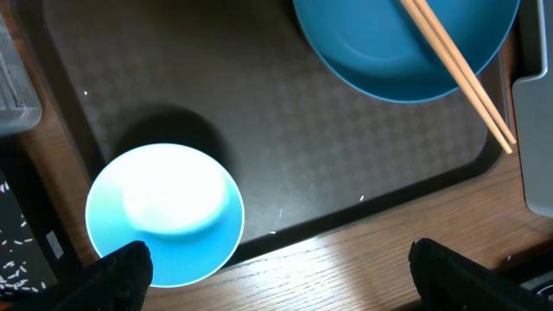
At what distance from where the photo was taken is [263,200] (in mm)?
278

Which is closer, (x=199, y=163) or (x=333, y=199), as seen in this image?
(x=199, y=163)

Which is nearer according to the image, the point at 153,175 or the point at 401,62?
the point at 153,175

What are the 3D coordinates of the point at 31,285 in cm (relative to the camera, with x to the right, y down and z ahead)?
(-19.5, 10.2, 22.0)

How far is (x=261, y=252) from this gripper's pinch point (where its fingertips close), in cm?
19.5

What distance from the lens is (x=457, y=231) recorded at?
0.326 meters

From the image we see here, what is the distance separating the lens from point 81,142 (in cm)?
24.0

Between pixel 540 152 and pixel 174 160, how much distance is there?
37.9cm

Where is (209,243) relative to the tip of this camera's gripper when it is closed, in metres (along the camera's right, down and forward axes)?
(-0.062, 0.046, 0.160)

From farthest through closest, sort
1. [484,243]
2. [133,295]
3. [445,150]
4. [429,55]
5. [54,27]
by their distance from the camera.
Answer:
[484,243], [445,150], [429,55], [54,27], [133,295]

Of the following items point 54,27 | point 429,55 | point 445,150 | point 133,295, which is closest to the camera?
point 133,295

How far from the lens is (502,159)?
320mm

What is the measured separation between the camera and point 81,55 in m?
0.232

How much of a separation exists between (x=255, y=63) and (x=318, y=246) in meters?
0.197

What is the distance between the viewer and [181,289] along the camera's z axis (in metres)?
0.283

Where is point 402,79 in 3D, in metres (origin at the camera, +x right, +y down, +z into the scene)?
(0.120, -0.075, 0.270)

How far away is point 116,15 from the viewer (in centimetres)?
23.1

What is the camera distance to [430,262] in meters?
0.081

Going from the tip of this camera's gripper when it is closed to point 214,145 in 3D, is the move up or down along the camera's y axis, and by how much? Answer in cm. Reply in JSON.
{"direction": "up", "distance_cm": 4.4}

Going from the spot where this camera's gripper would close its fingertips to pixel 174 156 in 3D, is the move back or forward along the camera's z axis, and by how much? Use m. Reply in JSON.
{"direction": "forward", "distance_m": 0.150}

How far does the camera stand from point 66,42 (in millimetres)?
229

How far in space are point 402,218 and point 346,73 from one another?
17.2cm

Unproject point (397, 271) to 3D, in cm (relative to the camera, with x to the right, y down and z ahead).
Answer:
(13.8, 13.4, 32.2)

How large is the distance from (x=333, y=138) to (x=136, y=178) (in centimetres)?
18.7

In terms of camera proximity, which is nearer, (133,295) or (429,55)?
(133,295)

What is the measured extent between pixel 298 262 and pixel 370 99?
18.4 cm

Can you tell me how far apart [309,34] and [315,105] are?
0.065 m
